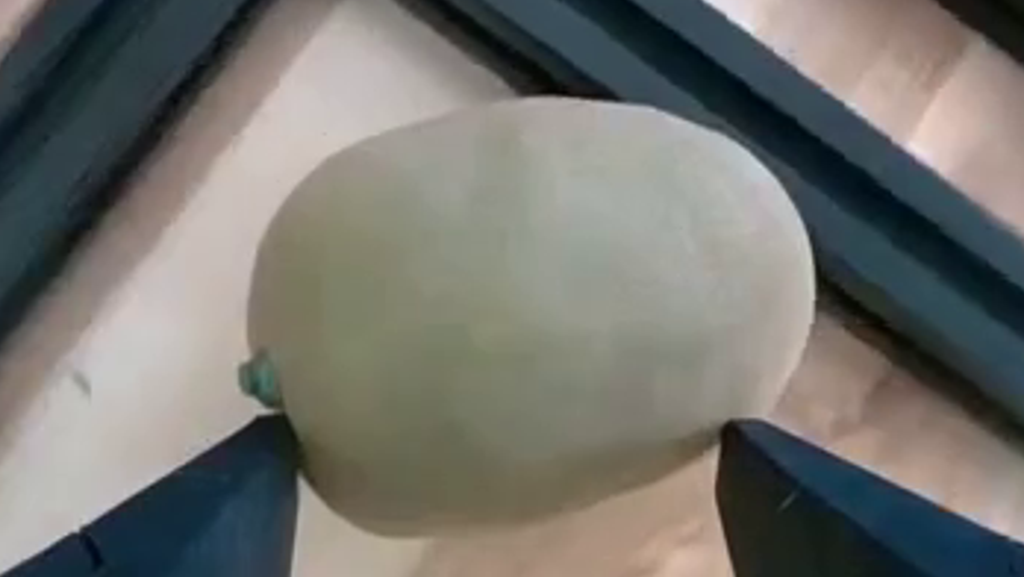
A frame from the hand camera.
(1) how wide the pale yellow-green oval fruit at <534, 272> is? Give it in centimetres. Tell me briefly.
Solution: To grasp the pale yellow-green oval fruit at <534, 272>, the gripper must open about 4 cm.
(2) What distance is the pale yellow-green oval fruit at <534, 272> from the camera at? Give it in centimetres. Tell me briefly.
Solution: The camera is separated from the pale yellow-green oval fruit at <534, 272> by 10 cm.
